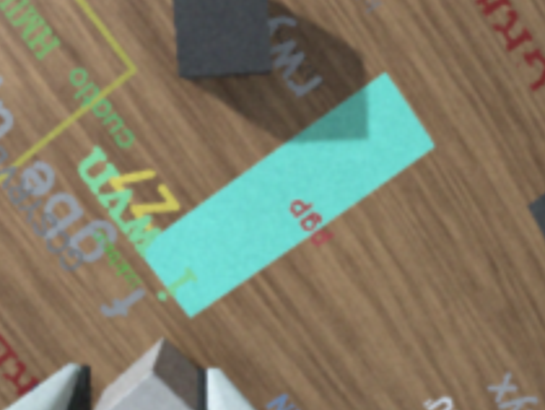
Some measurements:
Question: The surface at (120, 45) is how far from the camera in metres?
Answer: 0.289 metres

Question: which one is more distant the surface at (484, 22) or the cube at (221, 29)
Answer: the surface at (484, 22)

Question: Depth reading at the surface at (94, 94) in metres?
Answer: 0.292 metres

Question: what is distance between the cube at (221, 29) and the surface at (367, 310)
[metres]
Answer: 0.149 metres

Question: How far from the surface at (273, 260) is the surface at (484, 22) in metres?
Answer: 0.152 metres

